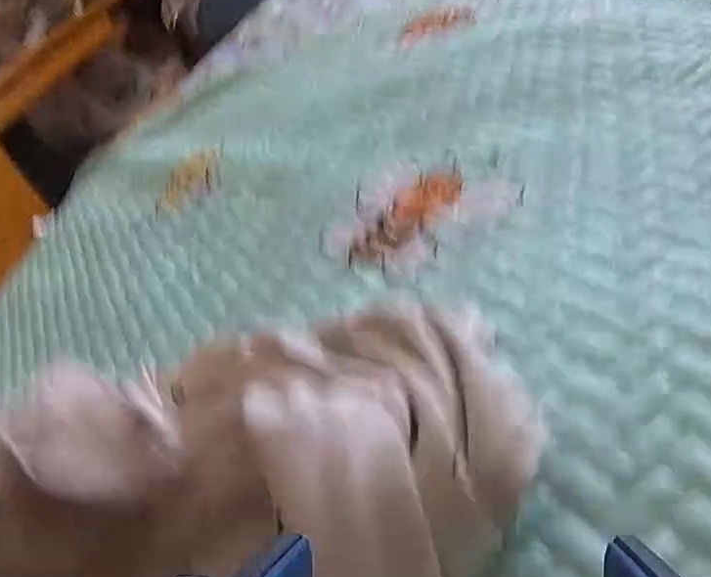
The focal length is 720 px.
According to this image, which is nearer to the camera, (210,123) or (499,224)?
(499,224)

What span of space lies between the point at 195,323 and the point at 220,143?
35.1 centimetres

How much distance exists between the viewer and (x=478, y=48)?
612 mm

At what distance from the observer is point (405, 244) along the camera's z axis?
40.6cm

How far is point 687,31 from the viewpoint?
45.4cm

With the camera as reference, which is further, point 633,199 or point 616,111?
point 616,111

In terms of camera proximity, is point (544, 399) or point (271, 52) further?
point (271, 52)

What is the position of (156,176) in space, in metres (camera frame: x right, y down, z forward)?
(-0.222, -0.127, 0.786)

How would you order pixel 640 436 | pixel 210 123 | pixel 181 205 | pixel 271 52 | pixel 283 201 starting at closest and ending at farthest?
pixel 640 436 < pixel 283 201 < pixel 181 205 < pixel 210 123 < pixel 271 52

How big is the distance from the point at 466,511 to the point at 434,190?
28.3cm

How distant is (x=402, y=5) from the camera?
891 mm

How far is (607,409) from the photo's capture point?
244mm

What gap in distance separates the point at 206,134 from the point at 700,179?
63.3 centimetres

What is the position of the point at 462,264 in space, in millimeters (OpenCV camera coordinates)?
(53, -12, 361)

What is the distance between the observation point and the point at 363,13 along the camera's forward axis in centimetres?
96.5

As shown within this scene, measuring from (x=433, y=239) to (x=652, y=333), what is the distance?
15.9 centimetres

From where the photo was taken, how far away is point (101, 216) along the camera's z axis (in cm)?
79.1

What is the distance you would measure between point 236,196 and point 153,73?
1.82 m

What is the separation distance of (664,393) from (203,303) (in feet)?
1.07

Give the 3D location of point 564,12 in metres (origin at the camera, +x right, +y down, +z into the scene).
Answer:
(0.175, -0.248, 0.592)

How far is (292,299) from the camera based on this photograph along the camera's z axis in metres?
0.42

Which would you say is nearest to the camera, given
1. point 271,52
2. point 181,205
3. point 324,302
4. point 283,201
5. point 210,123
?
point 324,302

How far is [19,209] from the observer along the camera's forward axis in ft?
5.06
